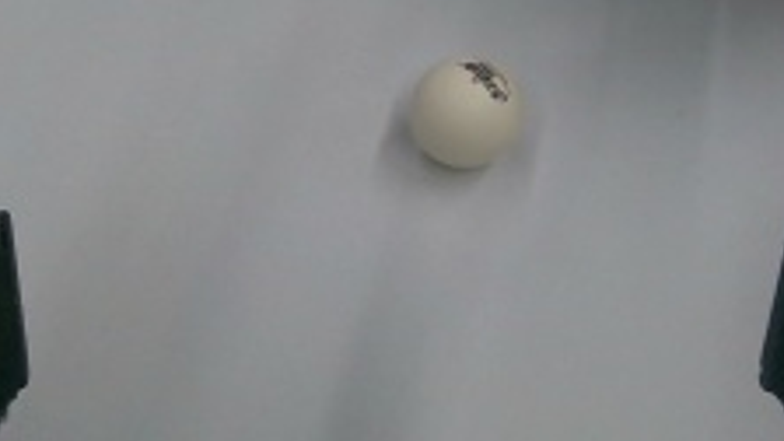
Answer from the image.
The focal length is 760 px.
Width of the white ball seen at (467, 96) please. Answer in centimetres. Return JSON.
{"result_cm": 3.8}
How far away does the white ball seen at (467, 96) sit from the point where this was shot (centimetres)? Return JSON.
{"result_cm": 26.1}
